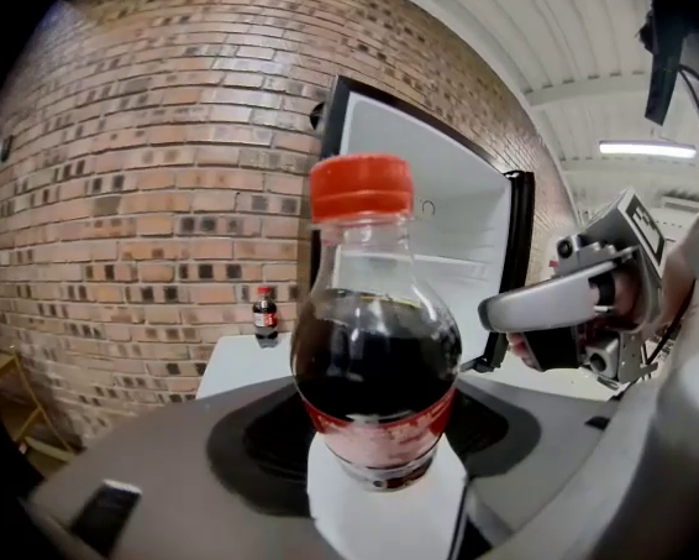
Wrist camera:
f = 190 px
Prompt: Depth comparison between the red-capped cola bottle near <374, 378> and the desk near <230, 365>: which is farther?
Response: the desk

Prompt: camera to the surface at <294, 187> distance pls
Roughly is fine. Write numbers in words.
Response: forty-seven centimetres

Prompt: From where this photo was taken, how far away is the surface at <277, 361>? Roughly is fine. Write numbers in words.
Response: forty centimetres

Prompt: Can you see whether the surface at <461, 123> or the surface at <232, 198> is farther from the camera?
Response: the surface at <461, 123>

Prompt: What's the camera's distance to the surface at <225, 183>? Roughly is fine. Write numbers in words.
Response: forty-one centimetres

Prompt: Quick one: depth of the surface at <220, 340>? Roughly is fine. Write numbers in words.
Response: forty-five centimetres

